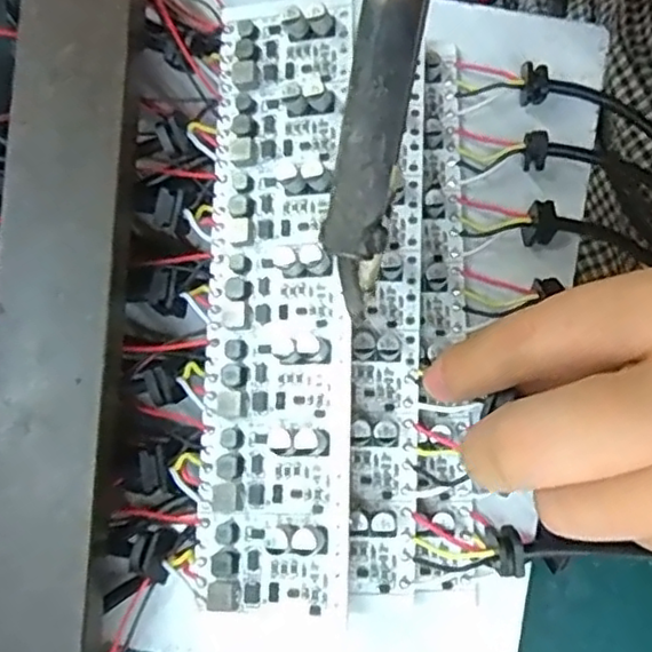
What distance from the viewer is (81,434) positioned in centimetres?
18.7

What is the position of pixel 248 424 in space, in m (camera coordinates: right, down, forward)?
(-0.020, 0.026, 0.191)

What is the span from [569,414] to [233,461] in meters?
0.09

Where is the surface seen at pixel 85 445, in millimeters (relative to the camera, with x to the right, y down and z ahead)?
(-61, 30, 186)

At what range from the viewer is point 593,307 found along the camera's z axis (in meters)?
0.15

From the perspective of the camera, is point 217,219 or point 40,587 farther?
point 217,219

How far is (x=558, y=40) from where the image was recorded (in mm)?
232

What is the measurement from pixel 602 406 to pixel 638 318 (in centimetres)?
2.0

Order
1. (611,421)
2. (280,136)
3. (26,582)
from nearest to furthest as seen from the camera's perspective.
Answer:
(611,421) → (26,582) → (280,136)

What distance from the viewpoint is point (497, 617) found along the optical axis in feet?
0.64

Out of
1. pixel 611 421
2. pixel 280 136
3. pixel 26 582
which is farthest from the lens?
pixel 280 136

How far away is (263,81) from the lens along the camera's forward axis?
207 mm

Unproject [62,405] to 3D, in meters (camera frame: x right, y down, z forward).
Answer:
(-0.067, 0.020, 0.188)

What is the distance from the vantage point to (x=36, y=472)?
7.32 inches

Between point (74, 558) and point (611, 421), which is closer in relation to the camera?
point (611, 421)

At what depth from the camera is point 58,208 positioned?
0.625 ft

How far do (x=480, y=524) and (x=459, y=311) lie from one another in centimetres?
6.2

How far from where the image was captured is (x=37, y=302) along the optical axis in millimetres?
189

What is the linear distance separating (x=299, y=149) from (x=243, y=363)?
6.2 centimetres

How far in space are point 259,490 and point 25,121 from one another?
0.12 m

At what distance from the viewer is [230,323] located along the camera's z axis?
19.4 cm

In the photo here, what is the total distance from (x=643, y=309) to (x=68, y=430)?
0.464ft
